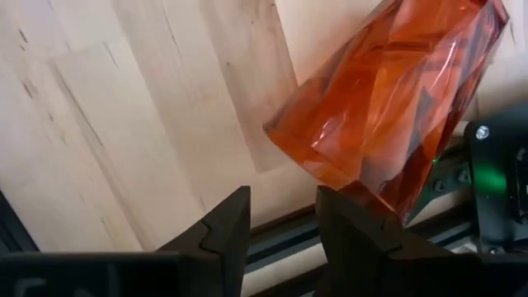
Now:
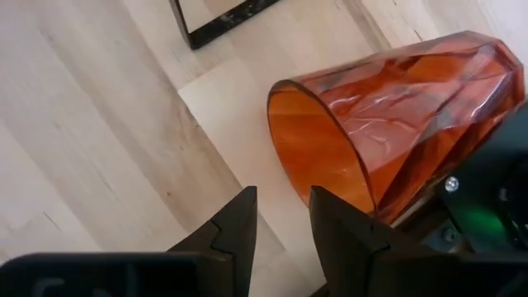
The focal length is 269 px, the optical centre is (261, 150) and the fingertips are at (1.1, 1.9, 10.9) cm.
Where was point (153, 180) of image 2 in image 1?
[218, 47]
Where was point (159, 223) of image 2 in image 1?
[211, 90]
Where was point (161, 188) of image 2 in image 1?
[222, 56]
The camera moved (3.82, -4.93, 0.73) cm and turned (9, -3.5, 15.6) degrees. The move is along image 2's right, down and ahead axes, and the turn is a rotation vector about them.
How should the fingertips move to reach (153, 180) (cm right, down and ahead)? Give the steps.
In image 1: (218, 47)
Lens distortion: small
Without the rotation = (218, 47) rotated by (-9, 3.5, -15.6) degrees = (217, 105)
Shift in y = 105 - 180 = -75 px
Pixels from centre = 105 - 150 = -45 px
Depth = (focal length * move down - pixels from centre * move ahead) / shift = (269 * (-4.93) - (-45) * 0.73) / (-75) = (-1326.17 - (-32.85)) / (-75) = -1293.32 / (-75) = 17.2 cm
Right of the camera = (x - centre x) * depth / focal length = (153 - 261) * 17.2 / 269 = -6.9 cm
Down from the camera = (y - centre y) * depth / focal length = (180 - 150) * 17.2 / 269 = 1.9 cm
Offset = (right, down, depth) - fingertips = (-6.9, 1.9, 17.2) - (1.1, 1.9, 10.9) = (-8.0, 0.0, 6.3) cm
Would closing now pinch that exact spot? no
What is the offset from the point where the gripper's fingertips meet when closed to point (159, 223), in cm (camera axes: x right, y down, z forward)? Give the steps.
In image 1: (211, 90)
Lens distortion: small
Without the rotation = (211, 90) rotated by (-9, 3.5, -15.6) degrees = (220, 146)
Shift in y = 146 - 223 = -77 px
Pixels from centre = 146 - 150 = -4 px
Depth = (focal length * move down - pixels from centre * move ahead) / shift = (269 * (-4.93) - (-4) * 0.73) / (-77) = (-1326.17 - (-2.92)) / (-77) = -1323.25 / (-77) = 17.2 cm
Right of the camera = (x - centre x) * depth / focal length = (159 - 261) * 17.2 / 269 = -6.5 cm
Down from the camera = (y - centre y) * depth / focal length = (223 - 150) * 17.2 / 269 = 4.7 cm
Offset = (right, down, depth) - fingertips = (-6.5, 4.7, 17.2) - (1.1, 1.9, 10.9) = (-7.6, 2.8, 6.3) cm
Would closing now pinch that exact spot? no
